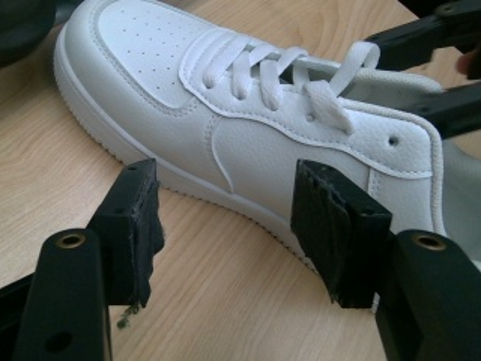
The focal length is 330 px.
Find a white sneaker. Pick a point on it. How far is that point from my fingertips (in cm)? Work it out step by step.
Where the fingertips would meet: at (223, 186), depth: about 11.2 cm
White sneaker: at (179, 97), depth: about 15.8 cm
Forward = object depth - fingertip depth = 15.8 - 11.2 = 4.6 cm
Right of the fingertips: about -1.7 cm
Down from the fingertips: about -4.2 cm
Straight-line distance = sqrt(forward^2 + right^2 + down^2) = sqrt(4.6^2 + (-1.7)^2 + (-4.2)^2) = 6.5 cm
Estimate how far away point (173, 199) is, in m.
0.198
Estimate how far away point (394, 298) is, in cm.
7.0
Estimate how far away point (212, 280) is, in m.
0.185
